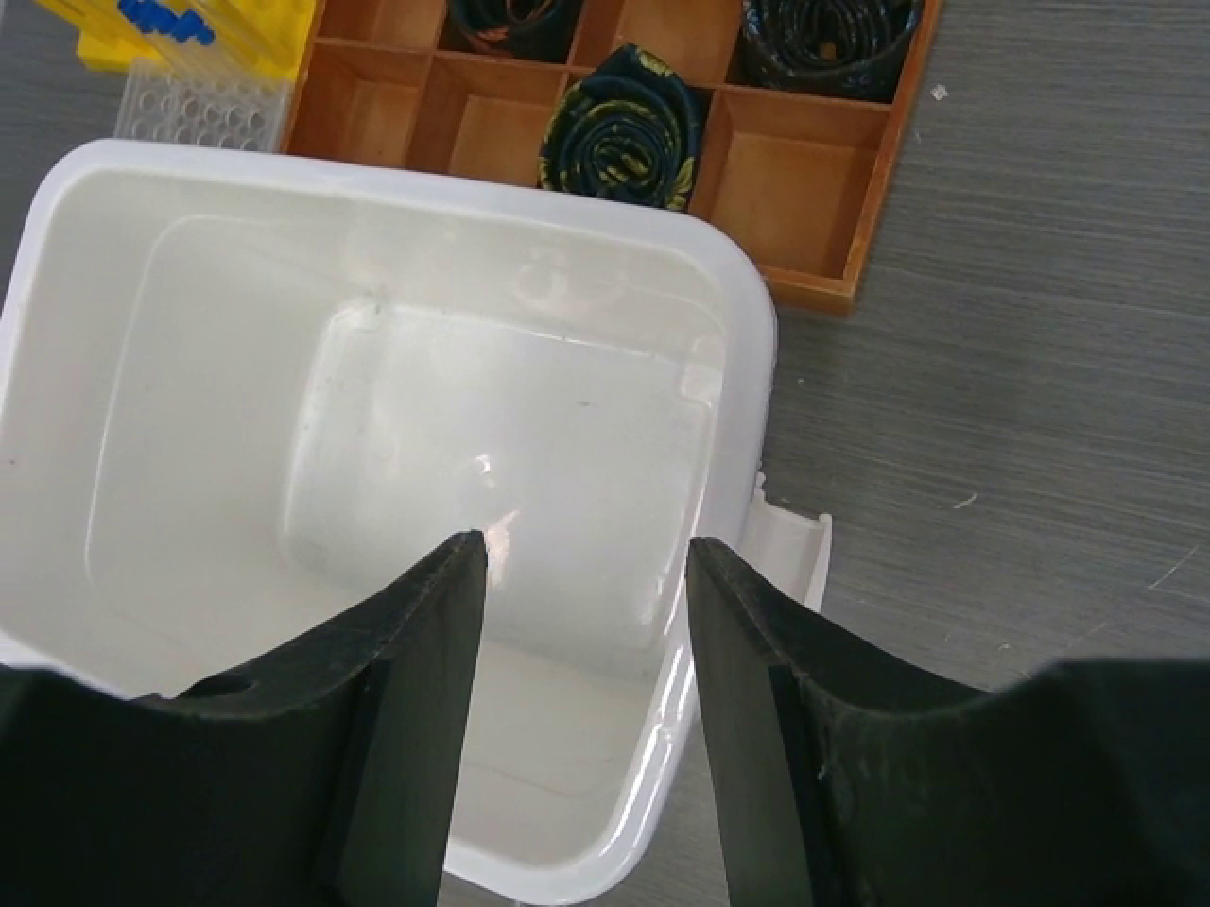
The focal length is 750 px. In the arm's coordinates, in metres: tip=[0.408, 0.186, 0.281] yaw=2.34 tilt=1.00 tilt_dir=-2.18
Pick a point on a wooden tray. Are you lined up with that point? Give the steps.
Wooden tray: at (392, 93)
Going straight down, the gripper lands at: (734, 541)
Gap right in the image ≈ -0.209 m
Gap up in the image ≈ 0.286 m
Image right, in the arm's axes = (cos(yaw), sin(yaw)) = (cos(2.34), sin(2.34)) = (-0.696, 0.718)
Image up, in the arm's axes = (-sin(yaw), cos(yaw)) = (-0.718, -0.696)
Move = gap right × image right + gap up × image up = -0.209 × (-0.696, 0.718) + 0.286 × (-0.718, -0.696) = (-0.060, -0.349) m
Target = tip + move = (0.408, 0.186) + (-0.060, -0.349) = (0.348, -0.163) m
Length of the move = √((-0.060)² + (-0.349)²) = 0.354 m
Lined up (within 0.02 m)? 0.354 ≥ 0.02, so no
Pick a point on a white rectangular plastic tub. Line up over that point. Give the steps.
White rectangular plastic tub: at (284, 373)
Going straight down, the gripper lands at: (734, 541)
Gap right in the image ≈ -0.277 m
Gap up in the image ≈ 0.105 m
Image right, in the arm's axes = (cos(yaw), sin(yaw)) = (cos(2.34), sin(2.34)) = (-0.696, 0.718)
Image up, in the arm's axes = (-sin(yaw), cos(yaw)) = (-0.718, -0.696)
Move = gap right × image right + gap up × image up = -0.277 × (-0.696, 0.718) + 0.105 × (-0.718, -0.696) = (0.117, -0.272) m
Target = tip + move = (0.408, 0.186) + (0.117, -0.272) = (0.525, -0.086) m
Length of the move = √(0.117² + (-0.272)²) = 0.296 m
Lined up before the move (within 0.02 m)? 0.296 ≥ 0.02, so no
